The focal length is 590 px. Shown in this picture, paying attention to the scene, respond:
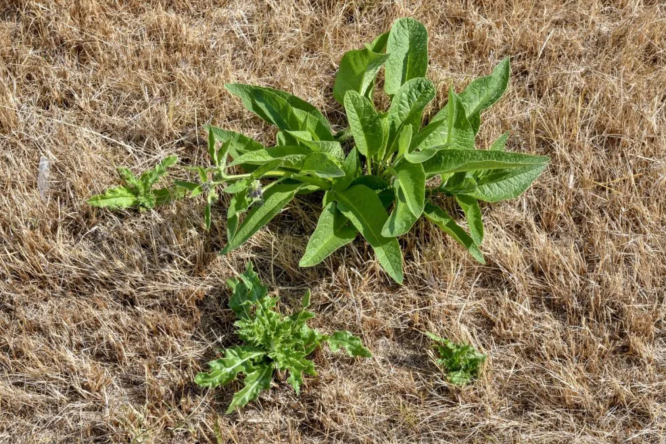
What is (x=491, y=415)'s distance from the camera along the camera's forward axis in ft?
7.86

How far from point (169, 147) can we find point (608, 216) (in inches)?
77.5

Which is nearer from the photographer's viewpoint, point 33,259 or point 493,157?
point 493,157

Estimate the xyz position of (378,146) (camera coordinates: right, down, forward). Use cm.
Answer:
(18, -29, 228)

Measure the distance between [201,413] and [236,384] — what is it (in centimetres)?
18

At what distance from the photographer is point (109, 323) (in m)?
2.47

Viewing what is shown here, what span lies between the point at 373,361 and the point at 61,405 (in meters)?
1.29

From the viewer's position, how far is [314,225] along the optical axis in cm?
256

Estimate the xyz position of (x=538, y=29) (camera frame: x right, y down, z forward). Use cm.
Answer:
(98, -91, 279)

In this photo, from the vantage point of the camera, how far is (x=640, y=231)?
2576mm

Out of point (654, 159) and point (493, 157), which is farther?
point (654, 159)

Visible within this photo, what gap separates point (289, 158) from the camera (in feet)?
6.79

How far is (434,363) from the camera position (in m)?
2.44

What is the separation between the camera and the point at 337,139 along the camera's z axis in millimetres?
2528

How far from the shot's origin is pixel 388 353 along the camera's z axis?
8.13 ft

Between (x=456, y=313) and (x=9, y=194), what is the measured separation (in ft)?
6.57

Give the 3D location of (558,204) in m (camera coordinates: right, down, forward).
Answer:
(0.99, -0.08, 2.59)

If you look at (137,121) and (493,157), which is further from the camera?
(137,121)

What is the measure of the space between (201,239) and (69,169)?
673mm

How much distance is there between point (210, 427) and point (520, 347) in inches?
52.1

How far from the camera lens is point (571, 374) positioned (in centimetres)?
242
